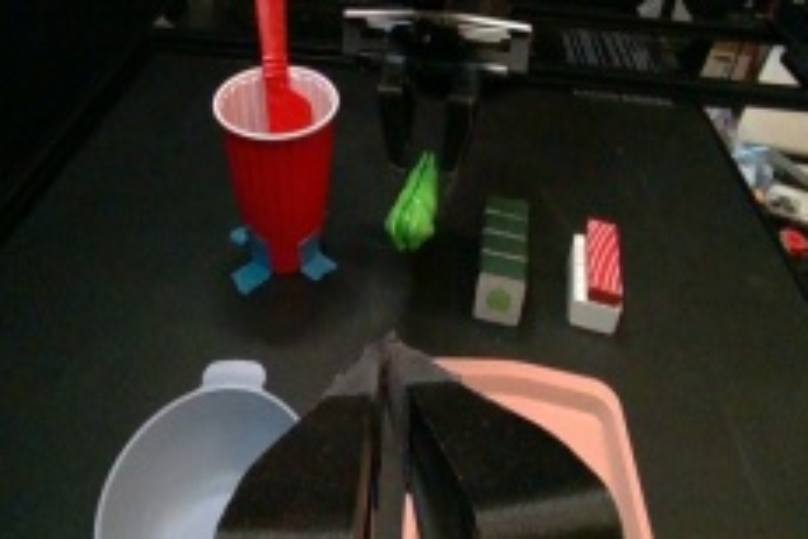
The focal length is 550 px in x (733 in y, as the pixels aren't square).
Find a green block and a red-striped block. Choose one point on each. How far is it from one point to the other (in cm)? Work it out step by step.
Green block: pixel (498, 260), depth ~ 47.7 cm
Red-striped block: pixel (603, 267), depth ~ 49.4 cm
Offset across the image ~ 9.9 cm
Depth offset = 49.4 - 47.7 = 1.7 cm
Distance = sqrt(offset across the image**2 + depth offset**2) = sqrt(9.9**2 + 1.7**2) = 10.0 cm
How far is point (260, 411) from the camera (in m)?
0.35
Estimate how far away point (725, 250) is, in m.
0.56
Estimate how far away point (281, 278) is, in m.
0.52
